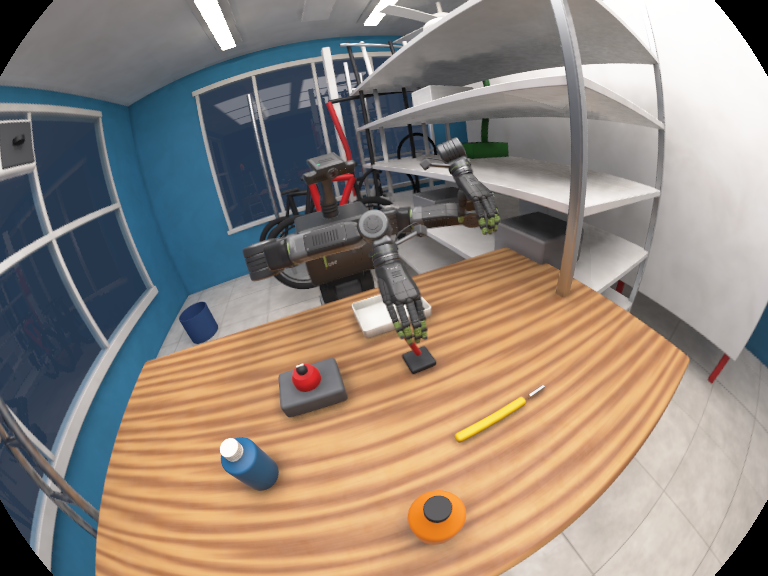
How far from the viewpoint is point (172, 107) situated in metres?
2.090

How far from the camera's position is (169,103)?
80.35 inches

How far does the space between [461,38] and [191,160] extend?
3414 mm

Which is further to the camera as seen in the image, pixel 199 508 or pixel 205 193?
pixel 205 193

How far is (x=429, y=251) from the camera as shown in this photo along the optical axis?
233.3 centimetres

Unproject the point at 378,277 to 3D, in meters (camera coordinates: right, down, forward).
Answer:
(-0.012, -0.022, 0.552)

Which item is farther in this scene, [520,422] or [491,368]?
[491,368]

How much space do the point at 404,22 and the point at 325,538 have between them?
431.5cm

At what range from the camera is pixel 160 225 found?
8.978 feet

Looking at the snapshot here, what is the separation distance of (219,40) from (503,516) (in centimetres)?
370.0

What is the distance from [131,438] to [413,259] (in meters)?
2.191

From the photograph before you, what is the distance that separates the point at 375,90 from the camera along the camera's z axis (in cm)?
201.2

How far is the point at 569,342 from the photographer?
1.976 ft

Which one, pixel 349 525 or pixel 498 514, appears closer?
pixel 498 514

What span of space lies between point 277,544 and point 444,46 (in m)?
2.027

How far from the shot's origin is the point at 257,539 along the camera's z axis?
0.295 m

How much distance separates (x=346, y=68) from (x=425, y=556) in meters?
3.236

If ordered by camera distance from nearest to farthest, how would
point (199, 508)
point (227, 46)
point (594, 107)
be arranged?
point (199, 508), point (594, 107), point (227, 46)

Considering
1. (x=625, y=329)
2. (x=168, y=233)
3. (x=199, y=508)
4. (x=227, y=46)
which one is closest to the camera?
(x=199, y=508)

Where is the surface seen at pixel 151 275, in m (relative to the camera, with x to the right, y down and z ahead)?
(-2.923, -0.157, 2.414)

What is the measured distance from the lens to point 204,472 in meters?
0.413

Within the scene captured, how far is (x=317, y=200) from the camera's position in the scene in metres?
2.182

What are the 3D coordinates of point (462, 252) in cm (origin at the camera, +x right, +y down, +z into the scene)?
(41.9, -19.0, 136.2)
